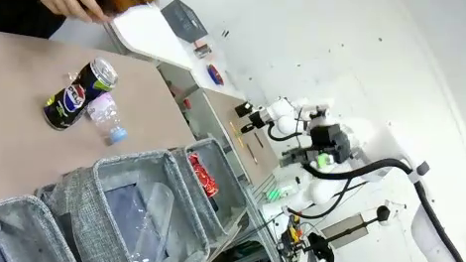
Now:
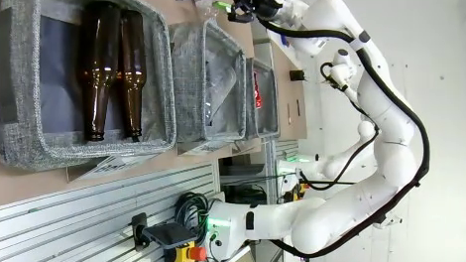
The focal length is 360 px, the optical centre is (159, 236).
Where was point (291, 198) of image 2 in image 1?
[289, 237]
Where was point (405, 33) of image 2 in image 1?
[326, 12]
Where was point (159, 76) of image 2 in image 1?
out of view
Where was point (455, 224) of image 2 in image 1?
[455, 174]
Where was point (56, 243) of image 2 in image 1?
out of view
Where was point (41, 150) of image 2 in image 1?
out of view
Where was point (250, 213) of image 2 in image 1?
out of view
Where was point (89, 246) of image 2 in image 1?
out of view
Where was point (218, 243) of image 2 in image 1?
out of view
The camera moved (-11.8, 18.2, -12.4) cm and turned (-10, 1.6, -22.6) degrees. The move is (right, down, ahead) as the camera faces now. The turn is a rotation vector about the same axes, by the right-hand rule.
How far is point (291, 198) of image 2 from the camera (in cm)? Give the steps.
Same point in image 1: (289, 237)
Lens distortion: too large to triangulate
Depth by eye ≈ 220.8 cm
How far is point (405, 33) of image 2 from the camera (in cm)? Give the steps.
Same point in image 1: (326, 12)
Lens distortion: too large to triangulate
Depth by eye ≈ 217.5 cm
